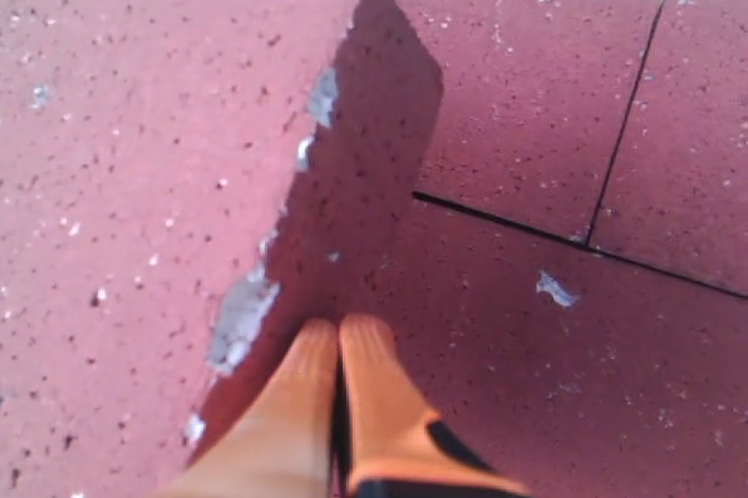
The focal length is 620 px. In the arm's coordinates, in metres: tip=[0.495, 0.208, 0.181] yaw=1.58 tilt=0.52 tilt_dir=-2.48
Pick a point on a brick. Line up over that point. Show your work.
Brick: at (674, 213)
Going straight down, the gripper lands at: (452, 292)
Error right in the picture ≈ 0.084 m
Error up in the picture ≈ 0.034 m
Picture right, in the arm's axes = (cos(yaw), sin(yaw)) = (cos(1.58), sin(1.58)) = (-0.009, 1.000)
Picture up, in the arm's axes = (-sin(yaw), cos(yaw)) = (-1.000, -0.009)
Move = error right × picture right + error up × picture up = 0.084 × (-0.009, 1.000) + 0.034 × (-1.000, -0.009) = (-0.035, 0.084) m
Target = tip + move = (0.495, 0.208) + (-0.035, 0.084) = (0.460, 0.292) m
Length of the move = √((-0.035)² + 0.084²) = 0.091 m
Lined up already (within 0.02 m)? 0.091 ≥ 0.02, so no
